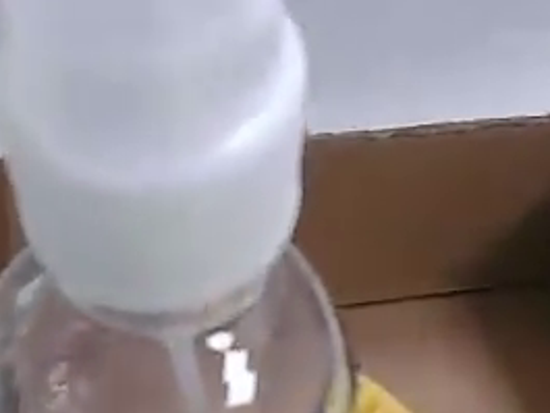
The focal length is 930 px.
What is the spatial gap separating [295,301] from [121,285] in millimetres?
24

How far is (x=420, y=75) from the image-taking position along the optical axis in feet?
1.044

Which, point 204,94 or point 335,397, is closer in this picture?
point 204,94

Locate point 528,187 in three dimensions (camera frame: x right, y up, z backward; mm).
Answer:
(55, 4, -220)

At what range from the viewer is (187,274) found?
0.086 m

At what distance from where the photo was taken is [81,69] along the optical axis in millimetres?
73

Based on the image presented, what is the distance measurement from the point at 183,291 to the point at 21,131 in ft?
0.069

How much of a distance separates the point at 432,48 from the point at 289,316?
245 mm

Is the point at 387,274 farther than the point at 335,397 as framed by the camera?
Yes

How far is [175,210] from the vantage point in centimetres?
8.1

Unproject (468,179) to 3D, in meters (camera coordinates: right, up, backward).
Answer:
(0.041, 0.006, -0.215)

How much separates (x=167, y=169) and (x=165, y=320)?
18mm

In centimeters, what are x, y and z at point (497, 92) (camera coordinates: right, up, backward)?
(7.0, 3.6, -31.8)

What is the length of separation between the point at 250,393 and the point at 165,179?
28mm

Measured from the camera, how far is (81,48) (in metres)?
0.072

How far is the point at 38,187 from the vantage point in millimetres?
83

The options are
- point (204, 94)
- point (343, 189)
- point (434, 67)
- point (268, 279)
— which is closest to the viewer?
point (204, 94)

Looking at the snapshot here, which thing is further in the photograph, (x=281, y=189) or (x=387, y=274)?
(x=387, y=274)

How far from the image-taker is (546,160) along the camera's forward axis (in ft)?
0.706

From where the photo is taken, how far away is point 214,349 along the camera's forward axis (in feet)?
0.307

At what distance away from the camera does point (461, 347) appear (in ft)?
0.750

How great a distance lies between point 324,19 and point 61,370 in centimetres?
25.8

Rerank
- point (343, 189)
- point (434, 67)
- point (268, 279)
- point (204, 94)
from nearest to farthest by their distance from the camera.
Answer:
1. point (204, 94)
2. point (268, 279)
3. point (343, 189)
4. point (434, 67)
